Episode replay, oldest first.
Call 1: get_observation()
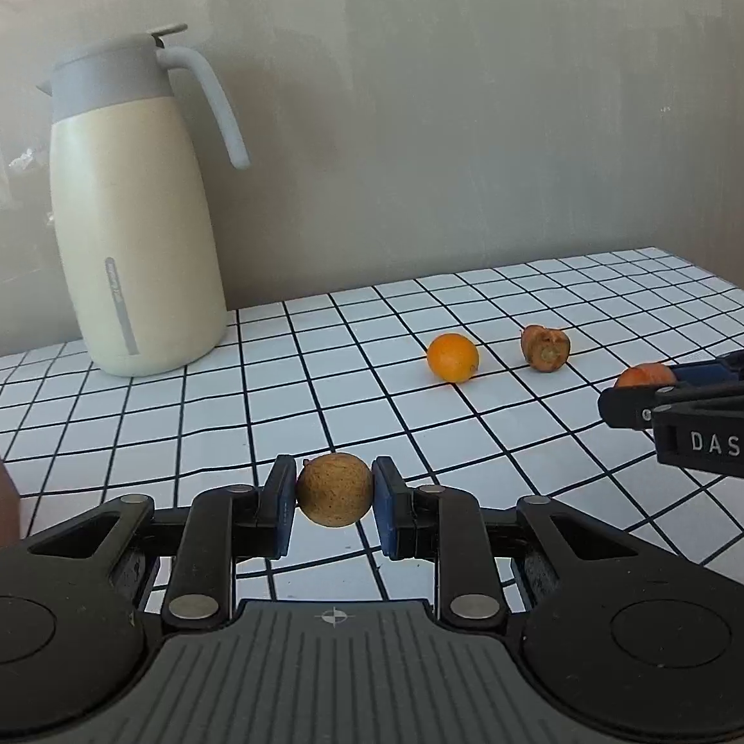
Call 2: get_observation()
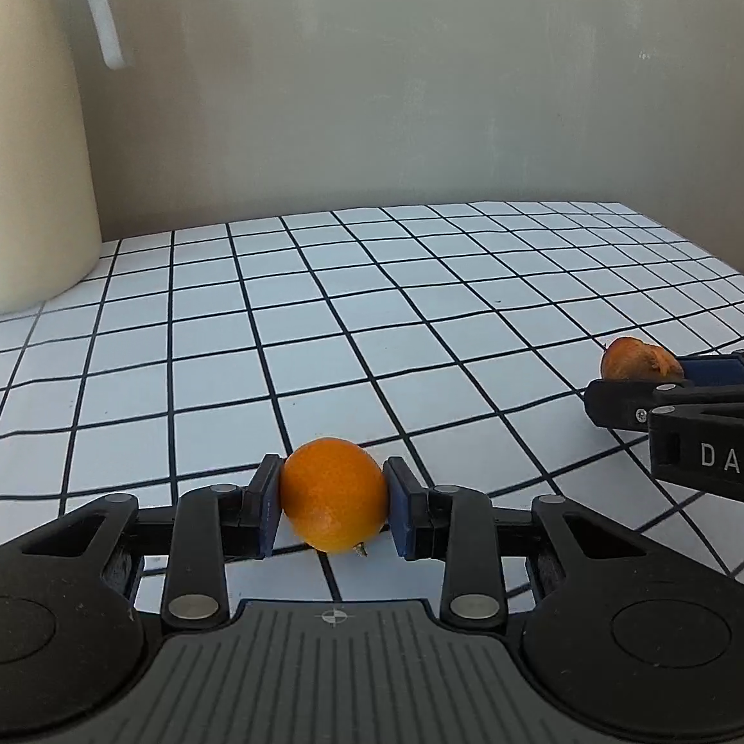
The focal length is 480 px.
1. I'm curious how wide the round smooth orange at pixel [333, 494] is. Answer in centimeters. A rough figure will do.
3 centimeters
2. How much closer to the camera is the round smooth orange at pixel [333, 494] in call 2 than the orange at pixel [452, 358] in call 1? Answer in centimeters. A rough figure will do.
19 centimeters
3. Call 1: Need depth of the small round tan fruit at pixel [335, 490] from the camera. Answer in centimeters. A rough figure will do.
13 centimeters
